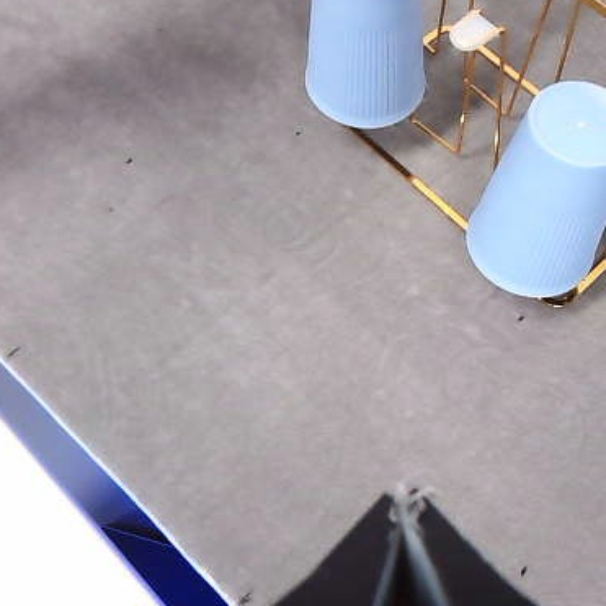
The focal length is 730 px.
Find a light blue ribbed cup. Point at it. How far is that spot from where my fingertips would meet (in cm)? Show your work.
Where the fingertips would meet: pixel (415, 545), depth ≈ 12.3 cm
Light blue ribbed cup: pixel (539, 216), depth ≈ 39.6 cm
Forward = object depth - fingertip depth = 39.6 - 12.3 = 27.3 cm
Right of the fingertips ≈ 6.9 cm
Down from the fingertips ≈ -11.2 cm
Total distance = sqrt(forward^2 + right^2 + down^2) = sqrt(27.3^2 + 6.9^2 + (-11.2)^2) = 30.3 cm
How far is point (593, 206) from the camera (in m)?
0.393
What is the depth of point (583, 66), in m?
0.577
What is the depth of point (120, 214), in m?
0.510
